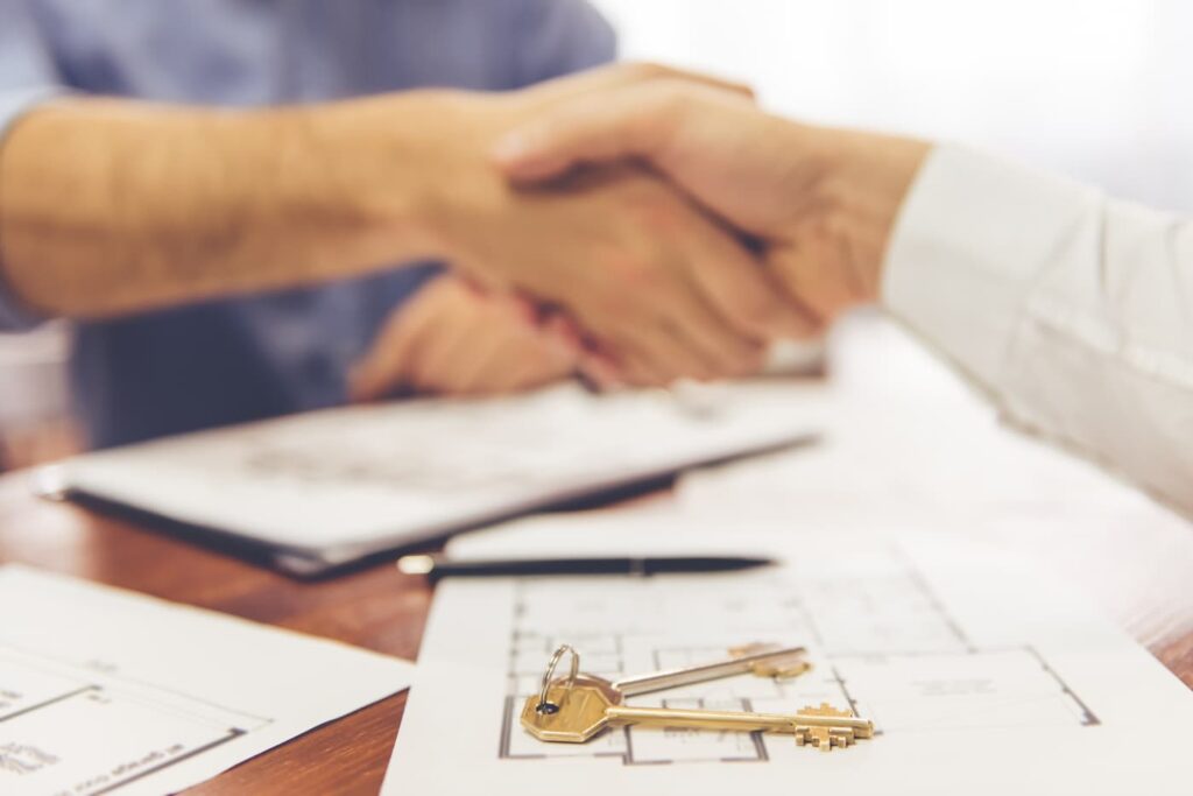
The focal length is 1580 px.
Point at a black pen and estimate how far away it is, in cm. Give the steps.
Position in the image: (573, 565)
Edges: (397, 565), (774, 562)
Apparent span = sqrt((774 - 397)^2 + (565 - 562)^2) = 377 px
True span: about 13.0 cm
Distance from the camera = focal length * true span / apparent span = 1580 * 13.0 / 377 = 54.5 cm
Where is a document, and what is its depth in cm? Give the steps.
Position in the image: (426, 462)
Edges: (50, 486), (807, 420)
Apparent span = sqrt((807 - 50)^2 + (486 - 420)^2) = 760 px
True span: about 34.1 cm
Distance from the camera = focal length * true span / apparent span = 1580 * 34.1 / 760 = 70.9 cm
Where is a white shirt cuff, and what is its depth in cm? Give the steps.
Position in the image: (978, 253)
Edges: (934, 346), (1017, 164)
Apparent span = sqrt((1017 - 934)^2 + (346 - 164)^2) = 200 px
True span: about 7.7 cm
Distance from the camera = focal length * true span / apparent span = 1580 * 7.7 / 200 = 60.8 cm
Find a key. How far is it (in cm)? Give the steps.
Position in the image: (605, 713)
Edges: (524, 711), (873, 728)
Apparent span = sqrt((873 - 524)^2 + (728 - 711)^2) = 349 px
True span: about 9.5 cm
Distance from the camera = focal length * true span / apparent span = 1580 * 9.5 / 349 = 43.0 cm
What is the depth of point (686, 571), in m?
0.550
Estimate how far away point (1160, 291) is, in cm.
55.7
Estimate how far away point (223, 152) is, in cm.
73.2
